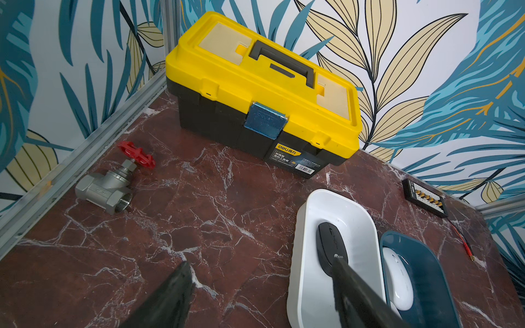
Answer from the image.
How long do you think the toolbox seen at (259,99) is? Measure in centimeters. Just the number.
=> 35
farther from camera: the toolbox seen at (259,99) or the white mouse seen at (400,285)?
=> white mouse
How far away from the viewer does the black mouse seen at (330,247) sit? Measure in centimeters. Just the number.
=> 37
